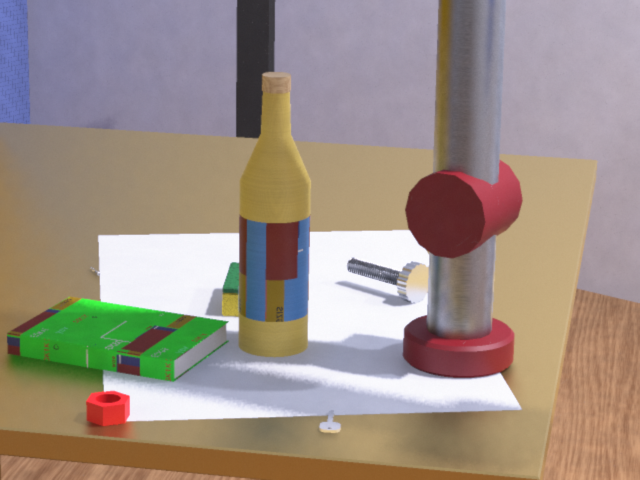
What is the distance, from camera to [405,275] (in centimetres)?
216.5

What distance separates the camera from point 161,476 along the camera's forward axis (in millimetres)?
3701

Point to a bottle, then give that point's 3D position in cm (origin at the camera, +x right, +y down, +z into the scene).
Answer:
[274,234], at (-4.8, -0.6, 196.3)

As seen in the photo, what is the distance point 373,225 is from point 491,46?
64.9 cm

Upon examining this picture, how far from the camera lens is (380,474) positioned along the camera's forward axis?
1.74 m

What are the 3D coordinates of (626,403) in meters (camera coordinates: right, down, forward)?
(0.679, 0.362, 4.126)

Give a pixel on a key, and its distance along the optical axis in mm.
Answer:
(330, 424), 1817 mm

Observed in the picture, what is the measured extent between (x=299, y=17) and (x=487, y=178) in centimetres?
340.9

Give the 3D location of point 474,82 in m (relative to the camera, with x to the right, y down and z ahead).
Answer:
(0.156, -0.159, 1.885)

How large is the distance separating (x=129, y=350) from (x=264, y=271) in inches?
6.50

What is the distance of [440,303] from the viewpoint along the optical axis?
1960mm

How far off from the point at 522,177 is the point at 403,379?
0.87m

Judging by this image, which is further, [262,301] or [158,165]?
[158,165]

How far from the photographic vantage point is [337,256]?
2.36 m

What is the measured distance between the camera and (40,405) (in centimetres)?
185.8

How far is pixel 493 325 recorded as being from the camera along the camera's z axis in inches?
79.10

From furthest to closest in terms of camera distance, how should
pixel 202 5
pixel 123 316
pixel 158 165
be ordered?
pixel 202 5, pixel 158 165, pixel 123 316

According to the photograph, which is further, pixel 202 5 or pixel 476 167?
pixel 202 5

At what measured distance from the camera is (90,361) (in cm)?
195.9
